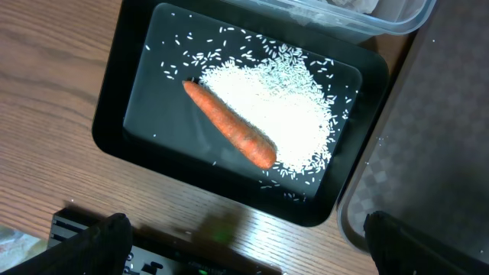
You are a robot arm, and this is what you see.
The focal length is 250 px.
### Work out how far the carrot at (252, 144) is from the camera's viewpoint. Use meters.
That's 0.267 m.

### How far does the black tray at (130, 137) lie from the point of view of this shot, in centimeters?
That's 30.5 cm.

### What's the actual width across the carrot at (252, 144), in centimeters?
About 2.5 cm.

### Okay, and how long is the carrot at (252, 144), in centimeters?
About 13.6 cm.

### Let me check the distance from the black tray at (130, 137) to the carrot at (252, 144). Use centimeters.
That's roughly 15.5 cm.

